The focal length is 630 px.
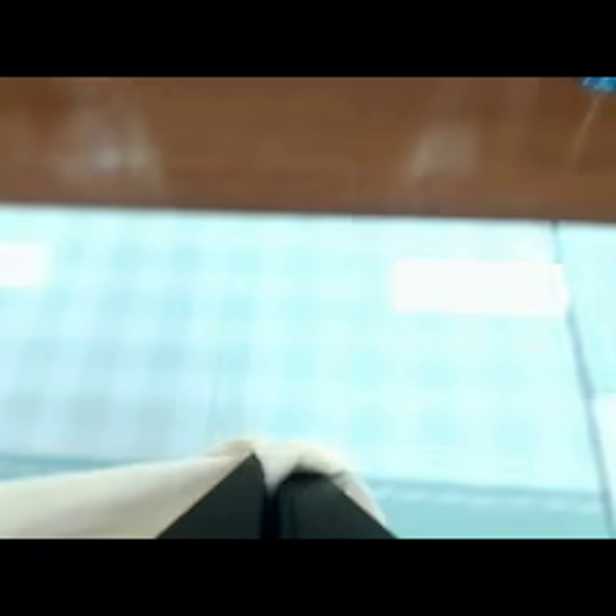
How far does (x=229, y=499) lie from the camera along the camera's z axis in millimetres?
154

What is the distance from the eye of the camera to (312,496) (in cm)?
15.4
